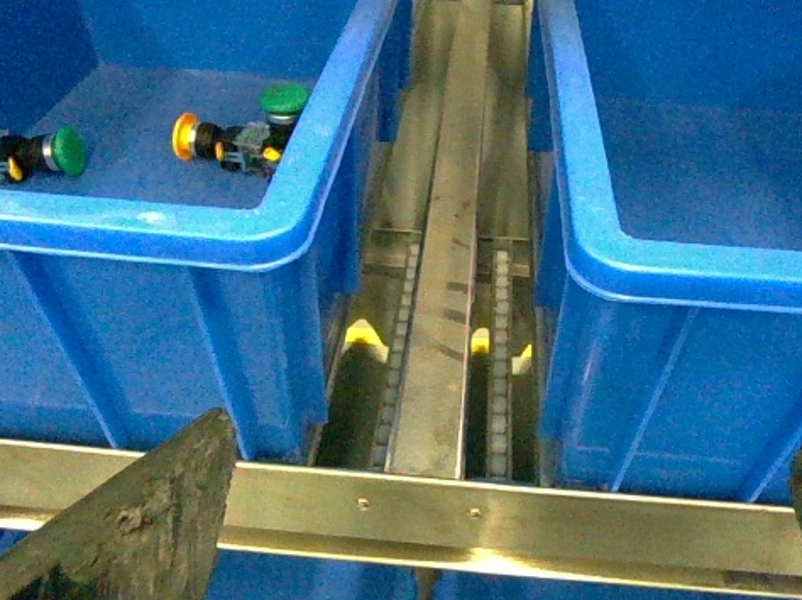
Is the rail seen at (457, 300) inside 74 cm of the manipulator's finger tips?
yes
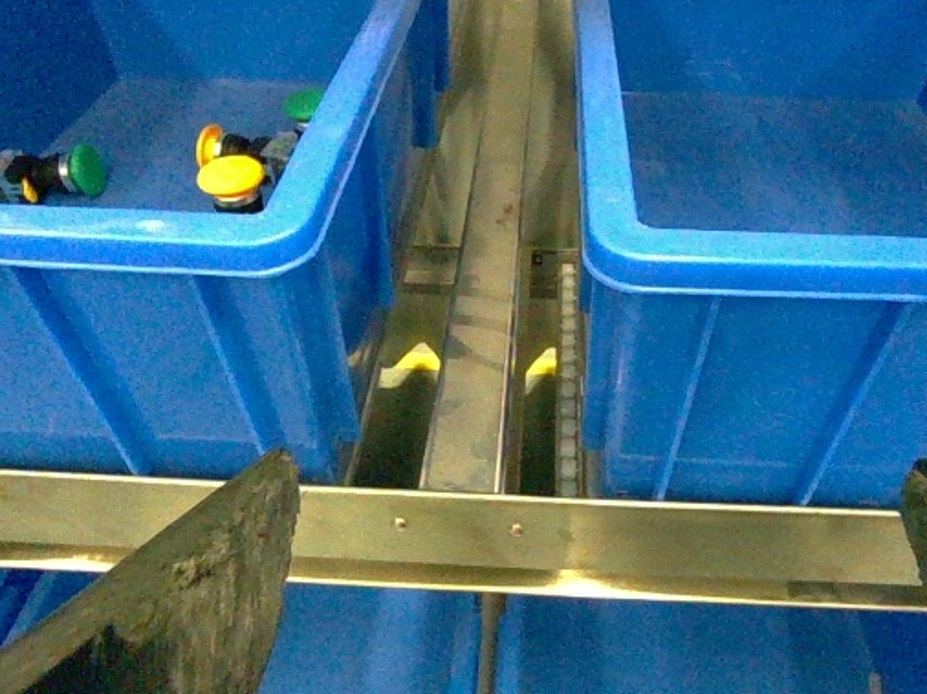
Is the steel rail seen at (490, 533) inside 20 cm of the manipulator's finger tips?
no
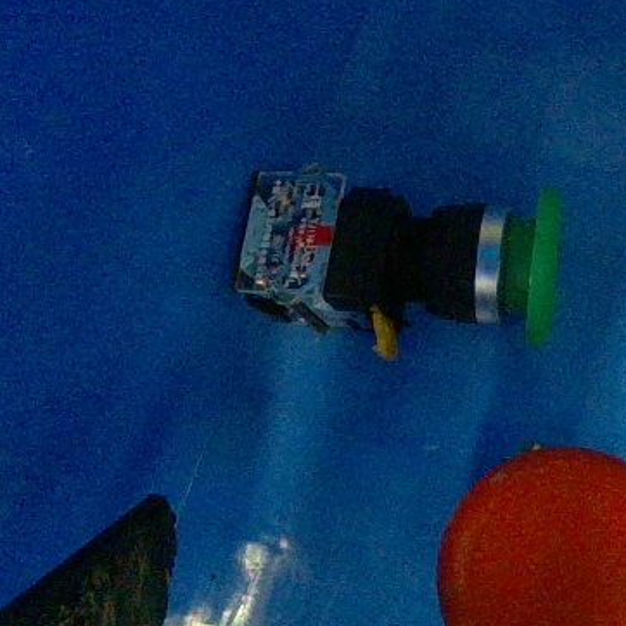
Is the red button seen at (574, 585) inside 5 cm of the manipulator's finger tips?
yes
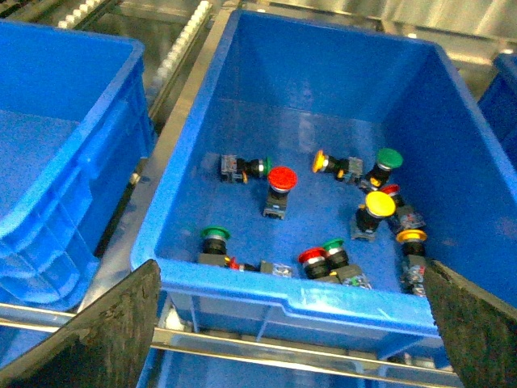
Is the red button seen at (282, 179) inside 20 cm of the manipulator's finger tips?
no
